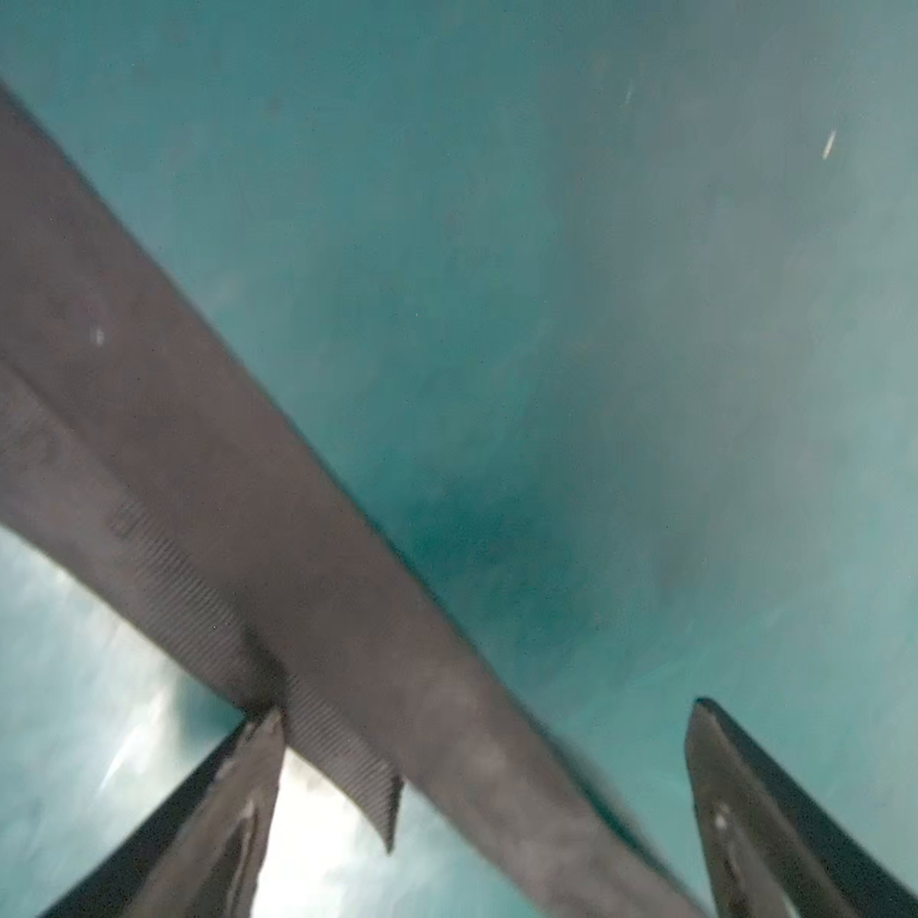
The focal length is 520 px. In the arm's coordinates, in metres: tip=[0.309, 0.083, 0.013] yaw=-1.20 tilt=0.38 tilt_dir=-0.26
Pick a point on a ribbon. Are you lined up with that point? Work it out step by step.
Ribbon: at (154, 444)
Where the gripper would land: (464, 705)
Error right in the picture ≈ -0.051 m
Error up in the picture ≈ 0.052 m
Picture right, in the arm's axes = (cos(yaw), sin(yaw)) = (cos(-1.20), sin(-1.20)) = (0.362, -0.932)
Picture up, in the arm's axes = (-sin(yaw), cos(yaw)) = (0.932, 0.362)
Move = error right × picture right + error up × picture up = -0.051 × (0.362, -0.932) + 0.052 × (0.932, 0.362) = (0.030, 0.066) m
New position = tip + move = (0.309, 0.083) + (0.030, 0.066) = (0.339, 0.149) m
Distance to move = √(0.030² + 0.066²) = 0.072 m
Lined up (within 0.02 m)? 0.072 ≥ 0.02, so no
